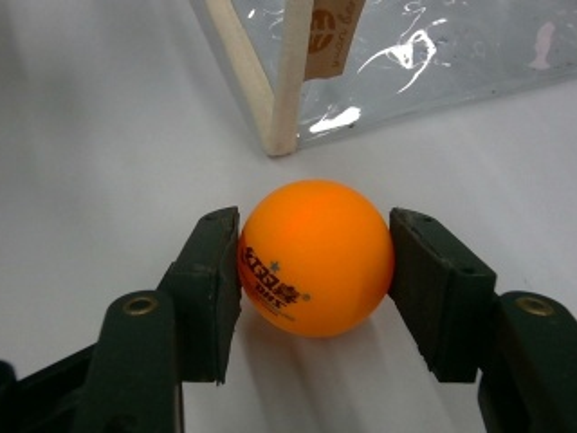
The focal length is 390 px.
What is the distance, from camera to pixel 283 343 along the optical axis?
0.115 m

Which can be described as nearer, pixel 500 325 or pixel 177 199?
pixel 500 325

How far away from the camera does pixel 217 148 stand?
0.478 feet

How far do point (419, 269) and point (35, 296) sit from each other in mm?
113

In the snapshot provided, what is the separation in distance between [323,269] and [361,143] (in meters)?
0.087

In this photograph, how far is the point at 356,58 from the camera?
6.66 inches

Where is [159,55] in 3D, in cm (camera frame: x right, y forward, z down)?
(-5.5, 16.6, -6.9)

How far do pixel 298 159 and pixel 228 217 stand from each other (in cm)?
5.9

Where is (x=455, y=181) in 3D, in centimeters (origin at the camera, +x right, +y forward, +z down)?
(6.1, 14.3, -1.3)

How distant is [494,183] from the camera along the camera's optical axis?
0.143 metres

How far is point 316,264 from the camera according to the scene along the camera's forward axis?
73 mm

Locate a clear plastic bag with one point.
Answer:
[397,91]

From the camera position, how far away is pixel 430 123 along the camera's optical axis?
15.5cm

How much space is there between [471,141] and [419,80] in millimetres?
35

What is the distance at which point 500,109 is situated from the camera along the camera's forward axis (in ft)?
0.523

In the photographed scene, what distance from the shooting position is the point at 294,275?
7.4 cm

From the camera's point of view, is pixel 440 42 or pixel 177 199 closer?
pixel 177 199

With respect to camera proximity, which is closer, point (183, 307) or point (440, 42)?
point (183, 307)

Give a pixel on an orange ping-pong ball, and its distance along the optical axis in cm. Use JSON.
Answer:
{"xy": [316, 258], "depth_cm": 7.4}
